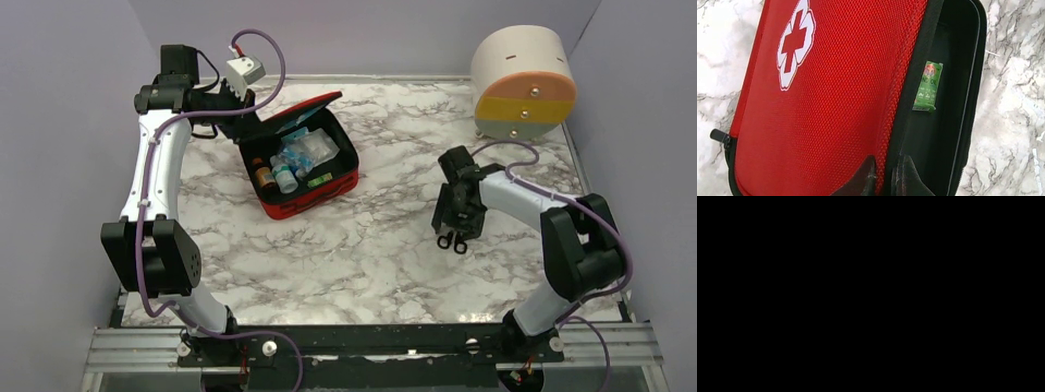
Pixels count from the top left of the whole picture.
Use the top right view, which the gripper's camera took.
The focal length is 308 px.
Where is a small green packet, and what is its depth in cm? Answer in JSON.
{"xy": [927, 86], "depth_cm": 36.8}
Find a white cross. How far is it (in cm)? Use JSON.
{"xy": [795, 42], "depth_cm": 20.2}
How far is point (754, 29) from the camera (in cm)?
38.0
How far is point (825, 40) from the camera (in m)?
0.172
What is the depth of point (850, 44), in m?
0.162
